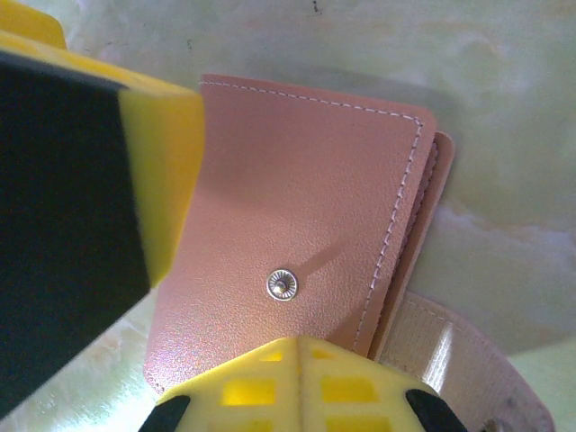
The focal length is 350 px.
- depth reading for the surface at 300,177: 9.1 cm
- the surface at 362,235 distance from lens: 8.6 cm
- the surface at 371,252 z-depth: 8.6 cm
